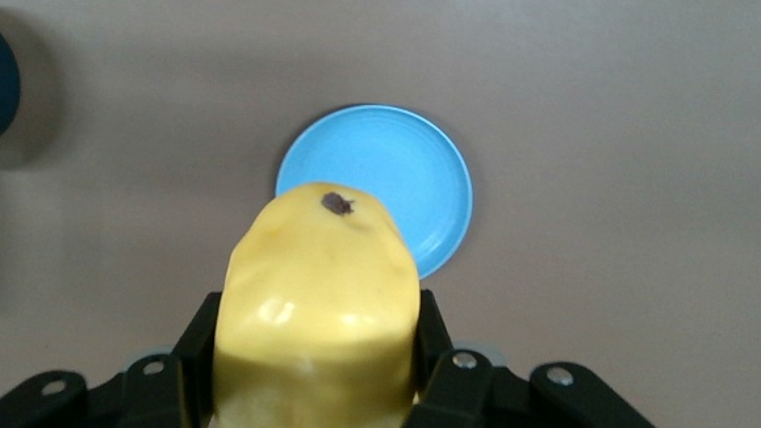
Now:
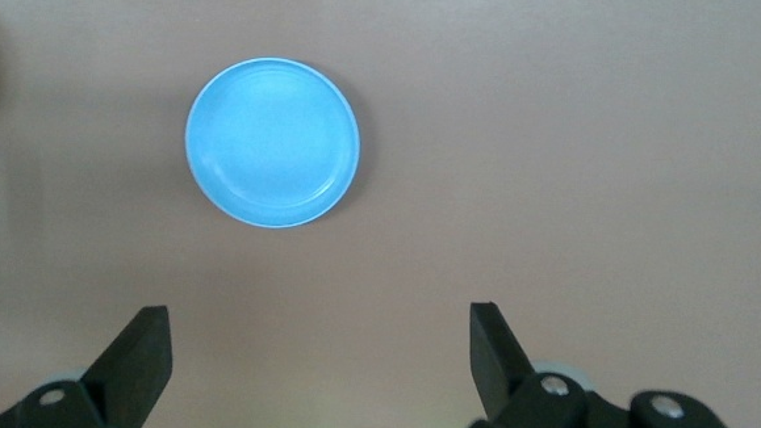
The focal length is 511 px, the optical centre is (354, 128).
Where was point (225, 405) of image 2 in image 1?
out of view
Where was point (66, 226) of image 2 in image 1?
[128, 269]
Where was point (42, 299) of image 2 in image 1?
[95, 345]
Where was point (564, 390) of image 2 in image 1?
on the gripper
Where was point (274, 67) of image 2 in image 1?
[381, 113]
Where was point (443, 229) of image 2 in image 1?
[547, 293]
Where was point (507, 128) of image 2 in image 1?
[630, 191]
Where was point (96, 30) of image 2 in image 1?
[178, 58]
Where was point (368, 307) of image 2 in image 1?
hidden
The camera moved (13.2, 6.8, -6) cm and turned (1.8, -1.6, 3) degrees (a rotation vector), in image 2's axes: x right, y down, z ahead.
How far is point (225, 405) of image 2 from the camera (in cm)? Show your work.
In image 1: out of view, so can't triangulate
Depth by eye ≈ 67.2 cm
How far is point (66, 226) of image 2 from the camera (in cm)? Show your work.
In image 1: (128, 269)
Lens distortion: small
With the camera's turn undone = (128, 269) rotated by (-1.8, 1.6, -3) degrees = (151, 296)
Disparity in x = 151 - 66 = 85 px
Pixels from centre = 151 - 354 = -203 px
Depth = (focal length * move right - pixels from centre * move ahead) / disparity = (511 * 13.2 - (-203) * (-6)) / 85 = (6745.2 - 1218) / 85 = 5527.2 / 85 = 65.0 cm
